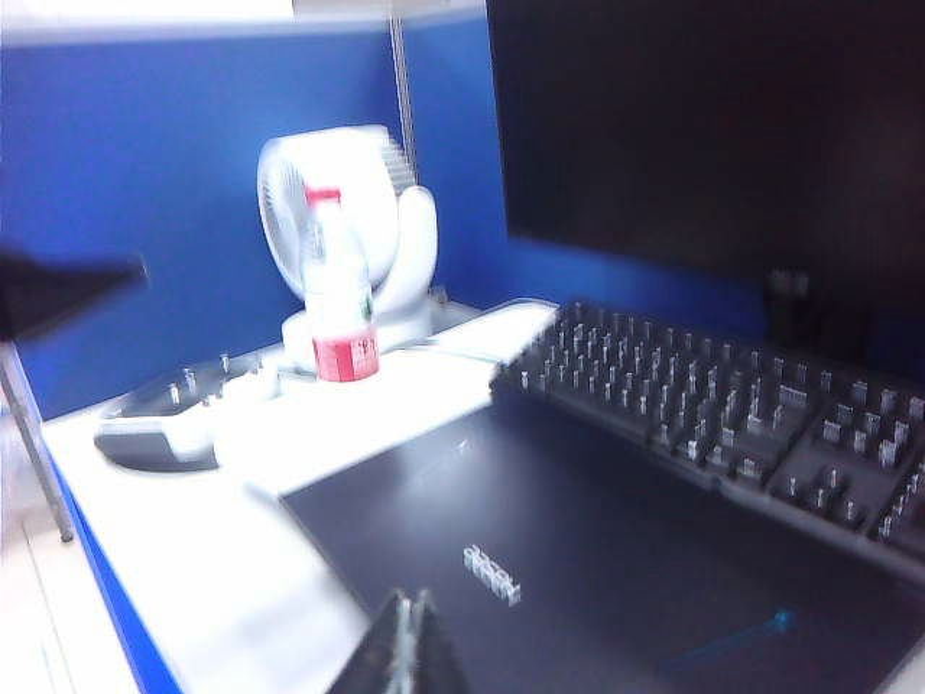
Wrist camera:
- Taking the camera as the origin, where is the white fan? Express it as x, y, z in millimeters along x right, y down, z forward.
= (-97, -160, 797)
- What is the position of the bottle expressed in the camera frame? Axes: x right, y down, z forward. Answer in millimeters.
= (-122, -64, 593)
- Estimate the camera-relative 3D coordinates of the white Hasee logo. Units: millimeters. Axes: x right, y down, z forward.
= (15, 139, 391)
